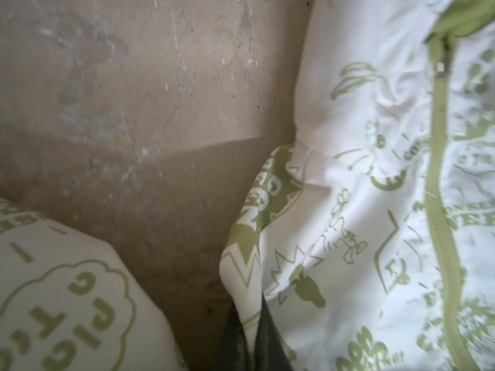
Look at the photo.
(1) Drag the cloth at (425, 172) horizontally toward the nearest side edge of the frame. Which of its sides is at the back, right or left?
a. right
b. left
Solution: b. left
(2) Is the horizontal gap from the zipper at (442, 237) to the right edge bigger than half the image width?
a. yes
b. no
Solution: b. no
(3) Suppose the image is cut down the middle and the two halves trade places. Would the zipper at (442, 237) then sit in the left-hand half?
a. yes
b. no
Solution: a. yes
